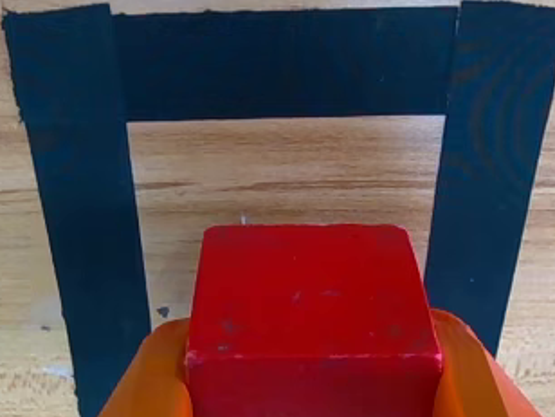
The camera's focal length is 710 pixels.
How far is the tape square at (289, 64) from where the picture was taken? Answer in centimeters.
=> about 13.7cm
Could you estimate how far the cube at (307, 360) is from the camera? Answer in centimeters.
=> about 10.7cm
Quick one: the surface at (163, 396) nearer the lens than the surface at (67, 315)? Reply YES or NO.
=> YES
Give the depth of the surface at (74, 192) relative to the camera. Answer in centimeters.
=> about 14.7cm
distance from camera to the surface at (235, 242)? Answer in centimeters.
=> about 13.1cm
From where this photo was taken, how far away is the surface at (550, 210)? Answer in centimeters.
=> about 15.1cm
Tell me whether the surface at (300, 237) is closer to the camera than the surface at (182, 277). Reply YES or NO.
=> YES
